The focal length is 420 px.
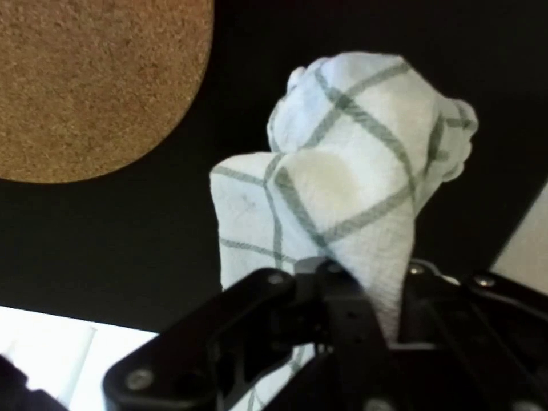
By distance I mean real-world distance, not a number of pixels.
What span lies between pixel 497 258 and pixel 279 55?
0.779ft

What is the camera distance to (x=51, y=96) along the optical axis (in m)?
0.227

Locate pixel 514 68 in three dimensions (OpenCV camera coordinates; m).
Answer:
(0.149, -0.085, 0.261)

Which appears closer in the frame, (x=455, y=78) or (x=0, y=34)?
(x=0, y=34)

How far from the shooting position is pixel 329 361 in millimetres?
89

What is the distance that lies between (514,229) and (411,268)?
0.242 meters

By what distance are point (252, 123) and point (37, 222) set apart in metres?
0.149

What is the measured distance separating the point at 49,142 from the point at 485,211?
29.6 centimetres

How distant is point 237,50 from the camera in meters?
0.232

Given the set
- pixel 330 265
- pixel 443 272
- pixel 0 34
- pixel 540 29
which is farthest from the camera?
pixel 443 272

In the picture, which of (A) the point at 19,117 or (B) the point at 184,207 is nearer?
(A) the point at 19,117

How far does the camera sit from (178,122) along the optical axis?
245 mm

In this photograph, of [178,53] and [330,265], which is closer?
[330,265]

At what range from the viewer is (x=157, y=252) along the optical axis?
28.6cm

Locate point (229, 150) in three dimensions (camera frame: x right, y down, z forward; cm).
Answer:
(-2.7, -3.4, 25.9)

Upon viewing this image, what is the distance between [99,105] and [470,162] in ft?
0.787

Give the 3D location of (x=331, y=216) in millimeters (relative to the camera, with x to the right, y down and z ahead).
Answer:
(19, 4, 135)

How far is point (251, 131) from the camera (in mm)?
256

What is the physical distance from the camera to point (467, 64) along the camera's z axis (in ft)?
0.838

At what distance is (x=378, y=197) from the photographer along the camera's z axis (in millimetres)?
132

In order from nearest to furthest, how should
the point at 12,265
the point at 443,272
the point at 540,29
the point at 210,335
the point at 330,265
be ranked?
the point at 210,335 → the point at 330,265 → the point at 540,29 → the point at 12,265 → the point at 443,272

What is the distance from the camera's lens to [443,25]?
0.796ft

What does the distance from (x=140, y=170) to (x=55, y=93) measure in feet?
0.201
